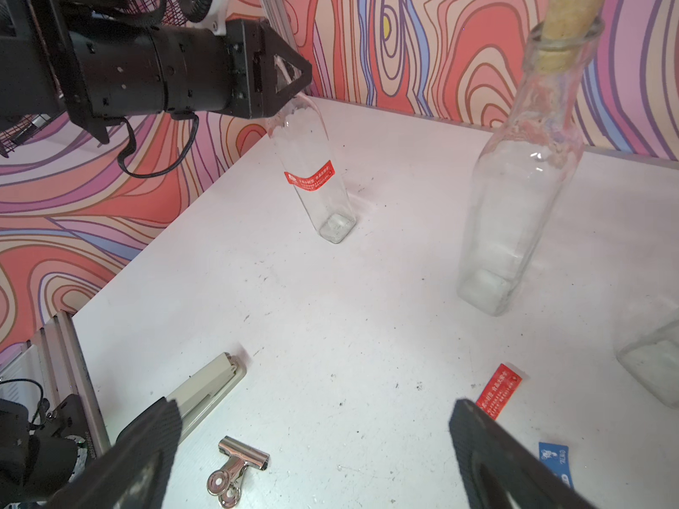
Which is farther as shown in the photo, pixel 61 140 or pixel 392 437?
pixel 61 140

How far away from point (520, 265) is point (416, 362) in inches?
5.72

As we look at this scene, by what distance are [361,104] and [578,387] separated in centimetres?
62.5

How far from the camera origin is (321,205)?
16.72 inches

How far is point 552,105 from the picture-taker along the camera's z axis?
0.170 meters

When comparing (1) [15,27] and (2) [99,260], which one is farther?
(2) [99,260]

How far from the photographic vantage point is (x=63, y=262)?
1.680 ft

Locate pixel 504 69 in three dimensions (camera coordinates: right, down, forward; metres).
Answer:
(0.253, -0.268, 0.464)

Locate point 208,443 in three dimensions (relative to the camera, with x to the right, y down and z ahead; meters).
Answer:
(-0.161, 0.216, 0.338)

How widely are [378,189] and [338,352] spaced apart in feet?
0.880

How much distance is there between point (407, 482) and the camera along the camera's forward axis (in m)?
0.279

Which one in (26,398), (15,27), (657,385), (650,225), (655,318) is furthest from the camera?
(26,398)

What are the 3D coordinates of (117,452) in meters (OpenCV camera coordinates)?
(-0.056, 0.047, 0.068)

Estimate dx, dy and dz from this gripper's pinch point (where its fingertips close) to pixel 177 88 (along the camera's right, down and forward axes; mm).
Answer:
(-120, -171, 118)

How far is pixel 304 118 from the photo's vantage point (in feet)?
1.085

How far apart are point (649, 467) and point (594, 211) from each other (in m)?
0.257

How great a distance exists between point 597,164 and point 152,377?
0.691m

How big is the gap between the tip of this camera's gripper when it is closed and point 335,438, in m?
0.256

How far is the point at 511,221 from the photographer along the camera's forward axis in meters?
0.232

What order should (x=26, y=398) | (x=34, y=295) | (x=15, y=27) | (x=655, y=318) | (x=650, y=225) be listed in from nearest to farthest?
1. (x=15, y=27)
2. (x=655, y=318)
3. (x=650, y=225)
4. (x=26, y=398)
5. (x=34, y=295)

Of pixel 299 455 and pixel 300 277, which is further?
pixel 300 277

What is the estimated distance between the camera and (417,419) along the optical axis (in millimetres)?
305

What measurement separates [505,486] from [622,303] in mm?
354

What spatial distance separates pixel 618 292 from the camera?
328mm

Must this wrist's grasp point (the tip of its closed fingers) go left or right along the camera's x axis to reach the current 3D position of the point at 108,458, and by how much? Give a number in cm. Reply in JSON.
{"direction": "left", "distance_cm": 5.0}

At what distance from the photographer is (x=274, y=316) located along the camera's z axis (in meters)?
0.412

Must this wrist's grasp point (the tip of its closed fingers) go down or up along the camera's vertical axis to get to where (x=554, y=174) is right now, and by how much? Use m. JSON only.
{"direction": "up", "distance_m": 0.098}
